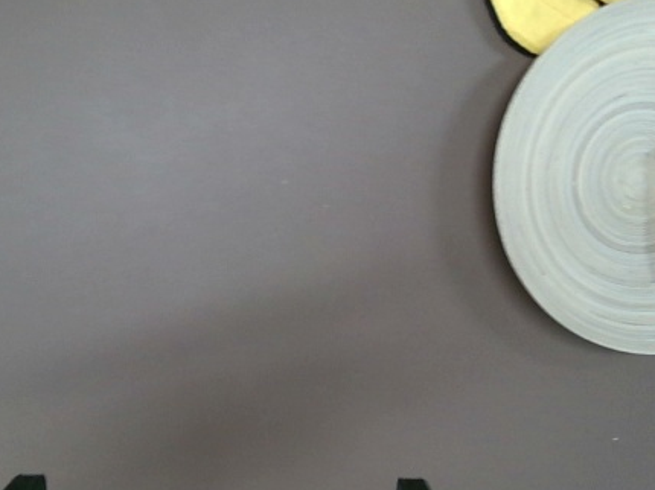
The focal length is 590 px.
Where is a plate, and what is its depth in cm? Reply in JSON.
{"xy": [645, 76], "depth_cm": 49.6}
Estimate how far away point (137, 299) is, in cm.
48.2
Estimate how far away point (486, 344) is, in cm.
51.7
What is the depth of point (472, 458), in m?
0.52
